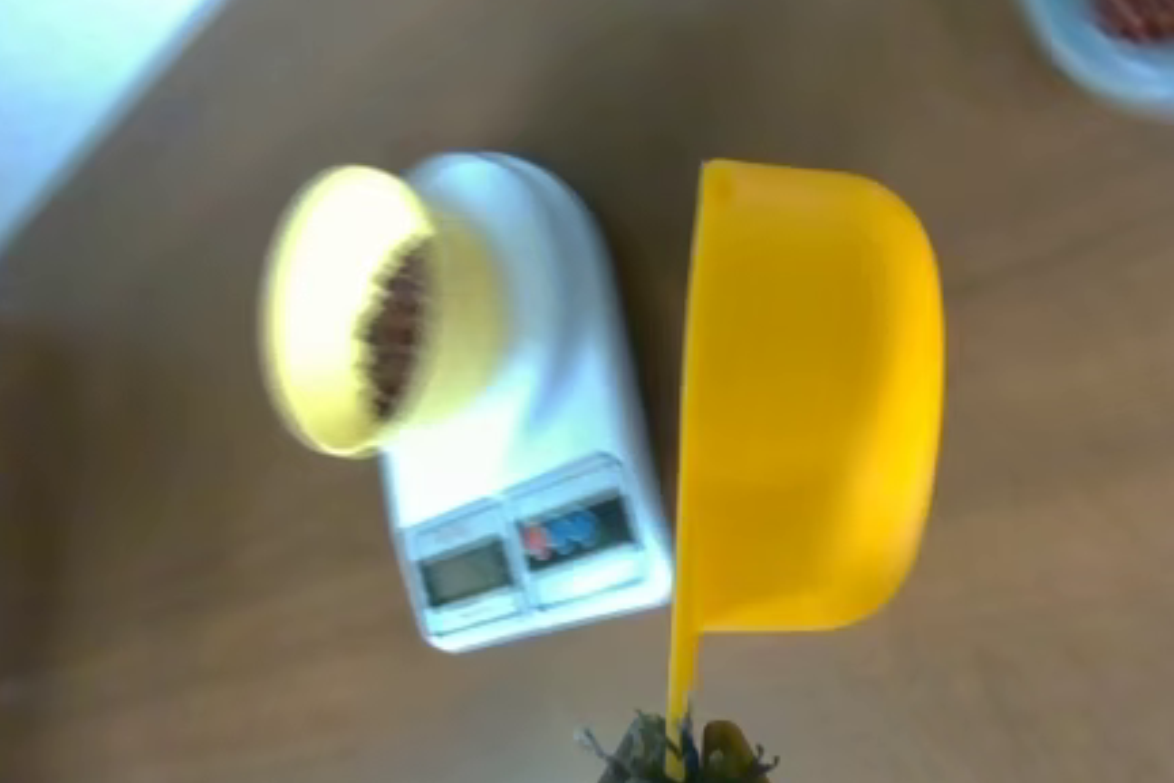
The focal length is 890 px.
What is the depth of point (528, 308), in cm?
37.1
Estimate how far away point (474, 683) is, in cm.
43.9
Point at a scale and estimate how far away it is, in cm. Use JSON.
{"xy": [520, 482], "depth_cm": 39.2}
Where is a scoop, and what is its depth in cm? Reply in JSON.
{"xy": [816, 322], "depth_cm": 10.3}
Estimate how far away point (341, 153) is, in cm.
52.2
